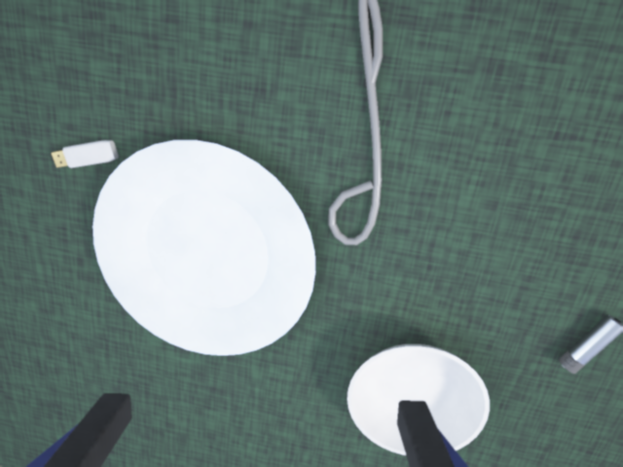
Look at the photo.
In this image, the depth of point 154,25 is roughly 295 mm.
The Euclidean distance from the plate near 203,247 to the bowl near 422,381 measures 215 mm.
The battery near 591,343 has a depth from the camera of 310 mm.
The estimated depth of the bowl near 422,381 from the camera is 356 mm.
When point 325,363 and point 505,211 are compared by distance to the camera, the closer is point 505,211.
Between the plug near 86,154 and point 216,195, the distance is 108 mm.
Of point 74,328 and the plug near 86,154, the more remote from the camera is point 74,328.
